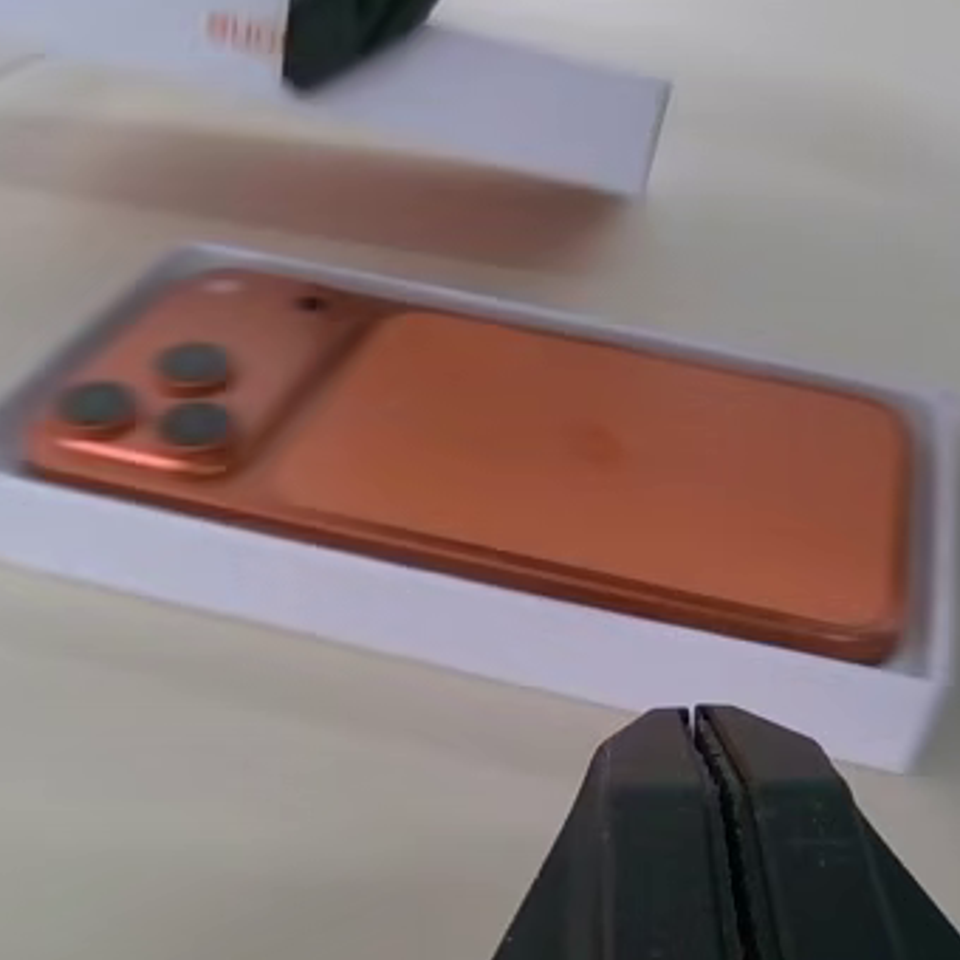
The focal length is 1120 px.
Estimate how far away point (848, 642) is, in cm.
17.2
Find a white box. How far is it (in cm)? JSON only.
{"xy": [873, 712], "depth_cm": 17.4}
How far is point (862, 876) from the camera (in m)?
0.068
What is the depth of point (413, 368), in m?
0.210
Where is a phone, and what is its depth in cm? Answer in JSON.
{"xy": [571, 470], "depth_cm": 19.3}
